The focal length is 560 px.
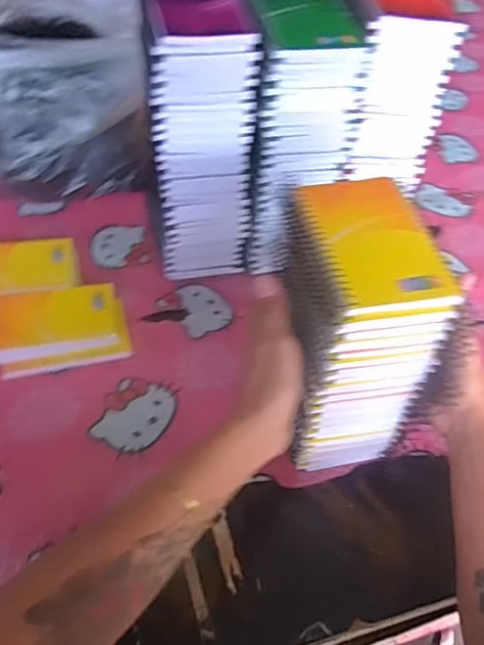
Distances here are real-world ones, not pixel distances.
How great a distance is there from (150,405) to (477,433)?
30.6 cm

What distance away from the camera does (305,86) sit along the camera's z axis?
504mm

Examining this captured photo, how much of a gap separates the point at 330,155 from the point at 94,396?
0.34 metres

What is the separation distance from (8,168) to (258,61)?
1.078 ft

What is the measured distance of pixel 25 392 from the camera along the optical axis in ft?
1.85

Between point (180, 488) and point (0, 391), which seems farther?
point (0, 391)

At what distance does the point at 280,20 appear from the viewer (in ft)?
1.66

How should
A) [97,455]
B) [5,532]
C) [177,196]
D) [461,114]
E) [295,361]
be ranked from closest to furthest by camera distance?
1. [295,361]
2. [5,532]
3. [97,455]
4. [177,196]
5. [461,114]

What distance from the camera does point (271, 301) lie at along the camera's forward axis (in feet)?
1.41

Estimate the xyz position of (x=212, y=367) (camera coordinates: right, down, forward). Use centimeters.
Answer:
(-3.2, 4.9, 60.0)

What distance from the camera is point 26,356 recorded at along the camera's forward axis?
1.904 feet

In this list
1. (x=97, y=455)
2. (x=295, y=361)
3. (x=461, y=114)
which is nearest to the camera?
(x=295, y=361)

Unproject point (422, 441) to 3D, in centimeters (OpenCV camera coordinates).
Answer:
(18.1, 12.0, 56.0)

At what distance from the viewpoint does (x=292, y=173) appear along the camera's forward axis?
0.59 metres

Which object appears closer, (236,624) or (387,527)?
(236,624)

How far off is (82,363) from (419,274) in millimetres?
365

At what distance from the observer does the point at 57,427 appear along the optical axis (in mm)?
542

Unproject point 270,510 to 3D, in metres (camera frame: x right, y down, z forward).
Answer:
(0.026, 0.174, 0.513)

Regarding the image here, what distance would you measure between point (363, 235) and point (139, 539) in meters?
0.26

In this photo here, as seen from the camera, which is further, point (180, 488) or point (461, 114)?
point (461, 114)

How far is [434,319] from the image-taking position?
393 mm

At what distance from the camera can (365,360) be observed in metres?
0.41

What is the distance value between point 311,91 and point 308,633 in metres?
0.46
